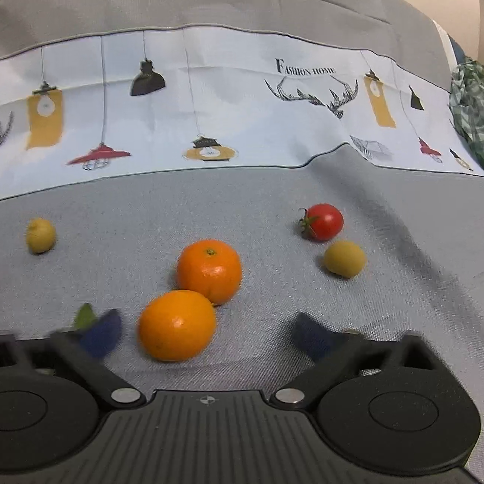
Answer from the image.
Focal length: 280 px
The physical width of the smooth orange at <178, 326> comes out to 3.8 centimeters.
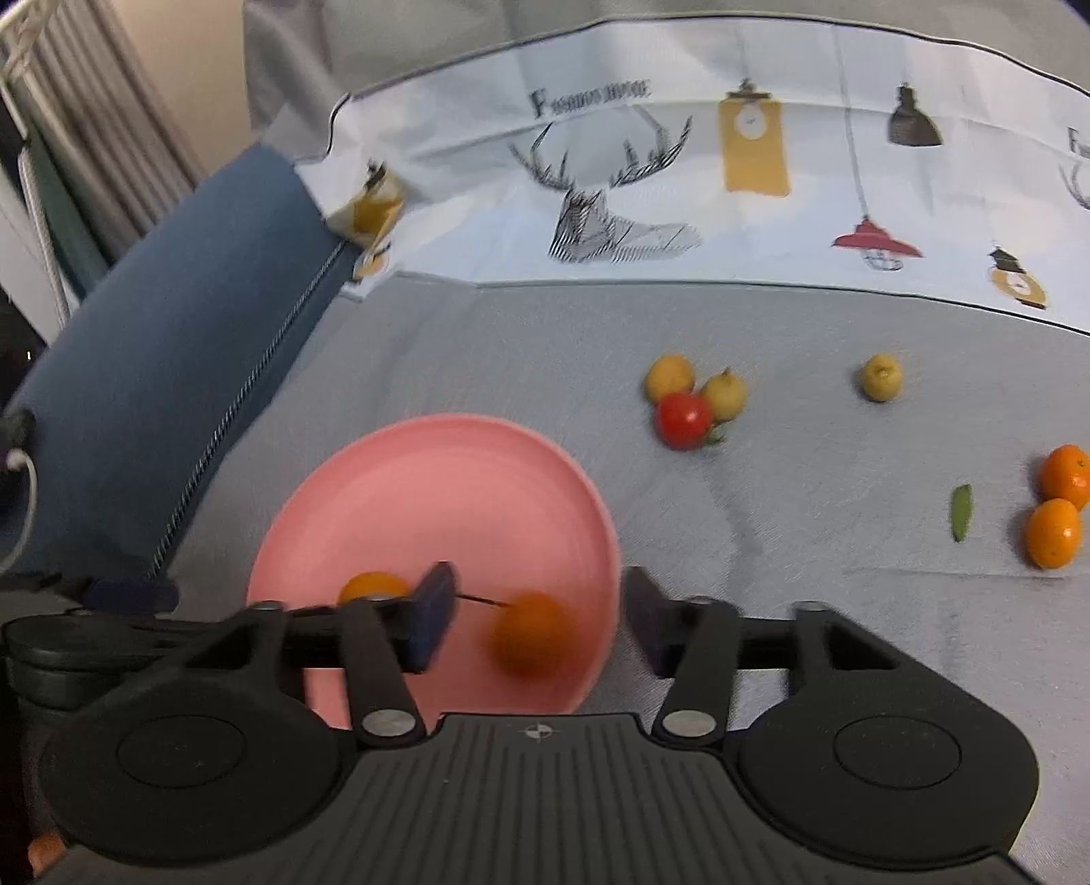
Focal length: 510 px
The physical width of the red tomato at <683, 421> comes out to 3.2 centimeters.
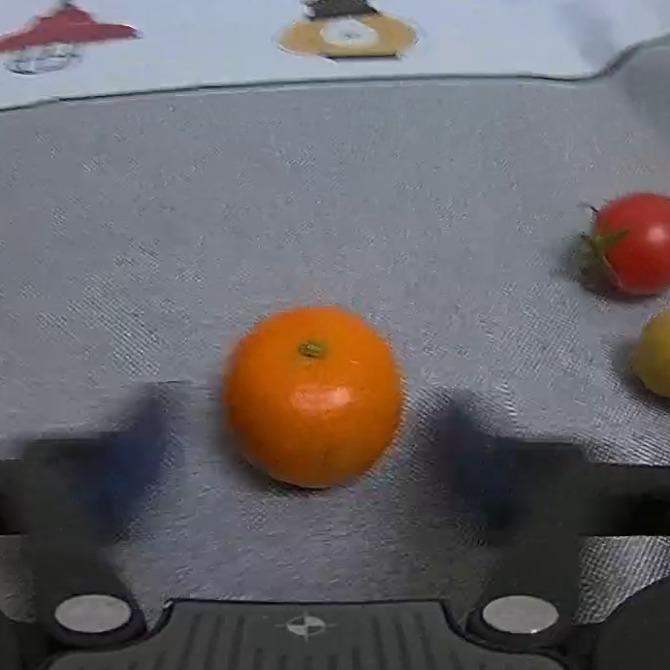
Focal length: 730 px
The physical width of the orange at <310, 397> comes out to 3.8 centimeters.
